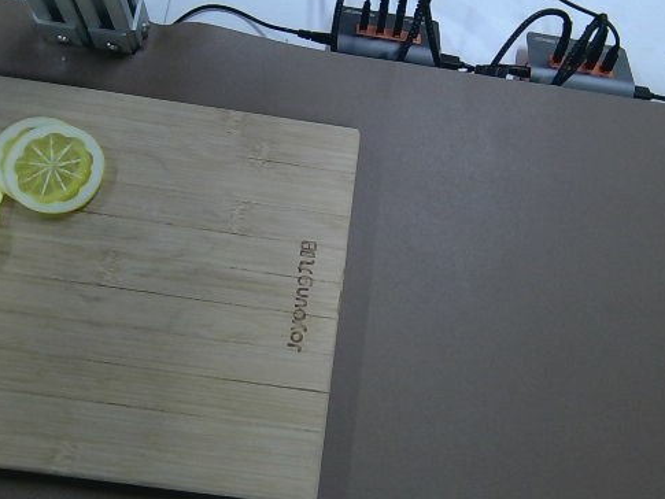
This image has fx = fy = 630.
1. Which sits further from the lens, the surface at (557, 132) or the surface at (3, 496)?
surface at (557, 132)
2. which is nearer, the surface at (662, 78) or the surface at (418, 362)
surface at (418, 362)
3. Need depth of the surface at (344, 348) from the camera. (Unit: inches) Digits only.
15.7
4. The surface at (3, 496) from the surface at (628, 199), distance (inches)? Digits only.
17.4
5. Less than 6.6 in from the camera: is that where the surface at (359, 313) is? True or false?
false
